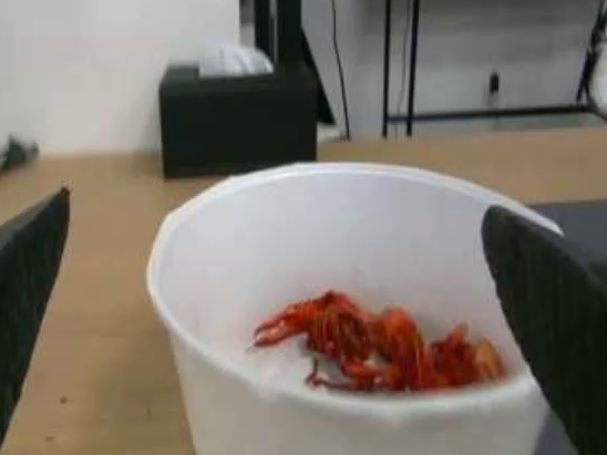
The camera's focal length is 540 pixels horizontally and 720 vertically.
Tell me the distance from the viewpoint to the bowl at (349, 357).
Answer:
35.6 cm
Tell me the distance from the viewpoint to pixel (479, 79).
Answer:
327.2 cm
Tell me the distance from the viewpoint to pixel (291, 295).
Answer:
39.5 cm
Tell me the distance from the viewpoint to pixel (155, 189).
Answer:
65.2 cm
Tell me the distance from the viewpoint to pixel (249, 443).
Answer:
22.8 cm
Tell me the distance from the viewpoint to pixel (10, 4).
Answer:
71.0 cm
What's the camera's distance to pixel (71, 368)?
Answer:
36.7 cm
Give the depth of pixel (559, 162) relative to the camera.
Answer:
72.9 cm
